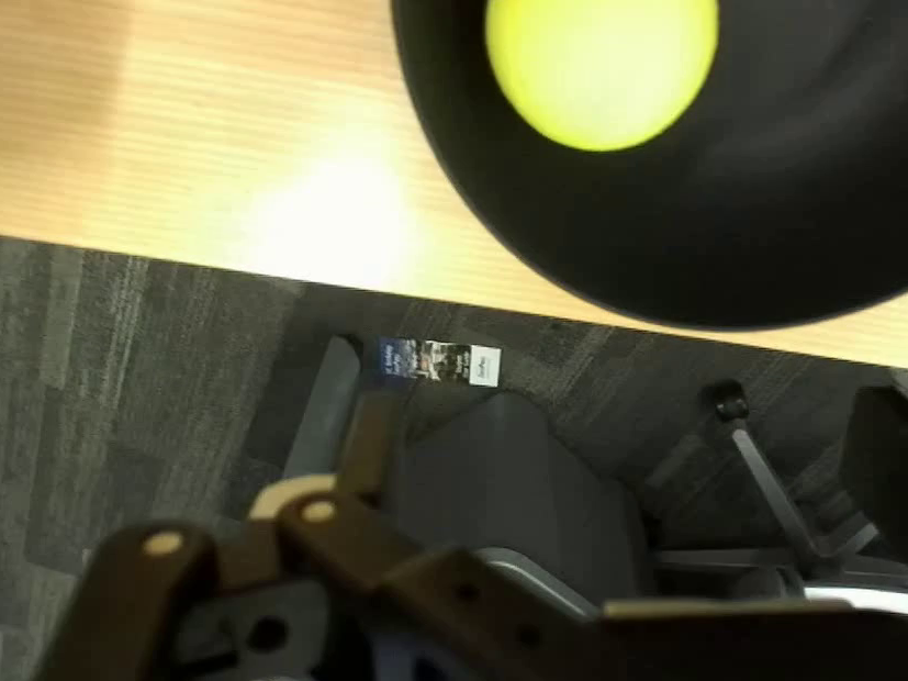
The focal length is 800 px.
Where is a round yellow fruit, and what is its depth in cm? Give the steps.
Pixel: (598, 62)
Opposite edges: (495, 75), (706, 75)
Size in pixels = 706 - 495 = 211 px
Physical size ~ 5.4 cm
Depth = focal length * physical size / size in pixels = 800 * 5.4 / 211 = 20.5 cm
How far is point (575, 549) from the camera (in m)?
1.271
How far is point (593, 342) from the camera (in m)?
1.422
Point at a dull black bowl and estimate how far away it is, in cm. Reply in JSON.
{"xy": [892, 122], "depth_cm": 23.9}
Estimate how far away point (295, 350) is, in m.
1.481
